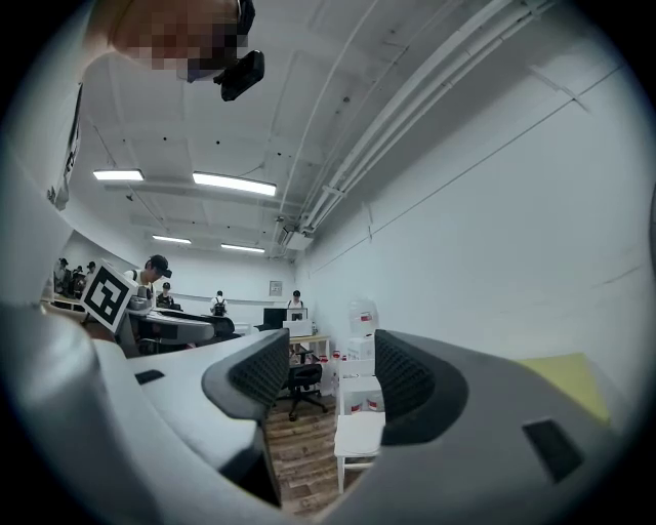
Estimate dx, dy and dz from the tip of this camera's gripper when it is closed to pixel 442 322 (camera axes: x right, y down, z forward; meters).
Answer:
(0.924, 0.476, 0.944)

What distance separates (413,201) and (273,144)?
7.555ft

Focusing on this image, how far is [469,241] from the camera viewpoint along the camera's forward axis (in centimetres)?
91.8

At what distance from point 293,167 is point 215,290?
5.008 metres

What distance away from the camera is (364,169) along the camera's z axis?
167.9cm

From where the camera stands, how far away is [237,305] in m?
4.791

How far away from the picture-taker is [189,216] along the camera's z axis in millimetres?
3413

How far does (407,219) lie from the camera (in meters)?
1.500

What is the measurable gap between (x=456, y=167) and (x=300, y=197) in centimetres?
303.3

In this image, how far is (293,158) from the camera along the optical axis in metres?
2.410

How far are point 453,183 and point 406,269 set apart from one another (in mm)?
912

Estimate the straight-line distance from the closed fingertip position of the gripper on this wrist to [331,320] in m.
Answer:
2.978

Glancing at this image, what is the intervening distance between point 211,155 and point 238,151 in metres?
0.557

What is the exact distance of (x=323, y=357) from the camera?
6.685 ft

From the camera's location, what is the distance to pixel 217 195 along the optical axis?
2792 mm

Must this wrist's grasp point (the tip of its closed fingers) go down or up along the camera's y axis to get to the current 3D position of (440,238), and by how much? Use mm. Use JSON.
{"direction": "up", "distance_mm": 221}

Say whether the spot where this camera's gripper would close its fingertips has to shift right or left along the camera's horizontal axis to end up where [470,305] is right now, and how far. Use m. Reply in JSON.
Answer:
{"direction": "right", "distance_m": 1.027}

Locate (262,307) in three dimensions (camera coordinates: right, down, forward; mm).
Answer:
(-2415, 1762, 5146)

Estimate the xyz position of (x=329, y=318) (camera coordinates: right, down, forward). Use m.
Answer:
(-0.015, 1.206, 2.962)

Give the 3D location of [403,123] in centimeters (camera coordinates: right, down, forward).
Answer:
(70.2, -129.4, 112.2)

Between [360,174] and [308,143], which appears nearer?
[360,174]

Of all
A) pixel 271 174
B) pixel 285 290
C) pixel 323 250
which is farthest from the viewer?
pixel 285 290

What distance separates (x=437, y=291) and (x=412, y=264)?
36.3cm

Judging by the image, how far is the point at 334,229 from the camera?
311.7 cm

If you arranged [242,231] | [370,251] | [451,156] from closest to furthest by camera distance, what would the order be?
1. [451,156]
2. [370,251]
3. [242,231]

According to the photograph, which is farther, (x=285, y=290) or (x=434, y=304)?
(x=285, y=290)

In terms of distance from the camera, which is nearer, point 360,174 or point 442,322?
point 442,322
